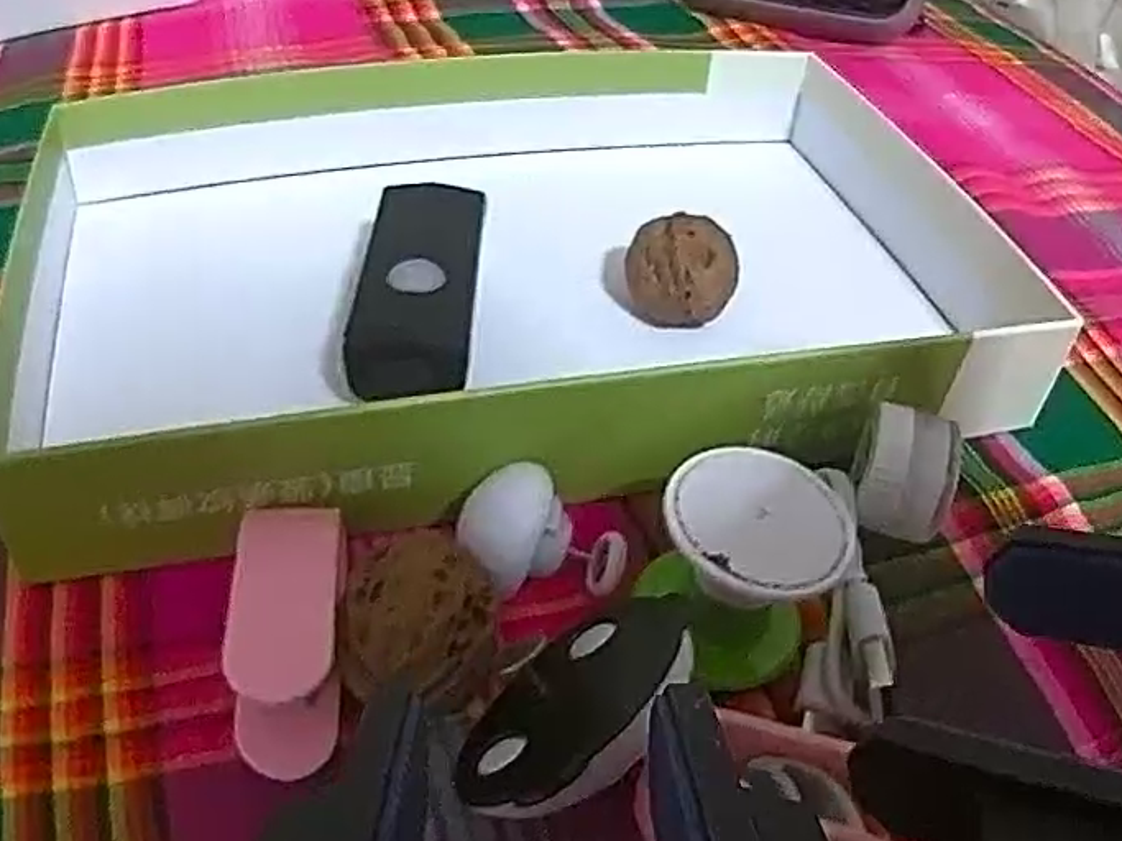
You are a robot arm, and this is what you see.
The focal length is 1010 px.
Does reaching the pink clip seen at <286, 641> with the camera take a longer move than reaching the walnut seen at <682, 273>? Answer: No.
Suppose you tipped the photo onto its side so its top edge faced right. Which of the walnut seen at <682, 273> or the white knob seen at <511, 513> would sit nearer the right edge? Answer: The walnut.
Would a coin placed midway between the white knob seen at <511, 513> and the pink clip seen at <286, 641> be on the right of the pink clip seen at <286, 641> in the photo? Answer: Yes.
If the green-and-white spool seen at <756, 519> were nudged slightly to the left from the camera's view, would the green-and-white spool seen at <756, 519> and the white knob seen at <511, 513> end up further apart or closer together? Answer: Closer together.
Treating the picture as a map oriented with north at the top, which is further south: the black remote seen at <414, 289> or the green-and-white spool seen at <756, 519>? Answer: The green-and-white spool.
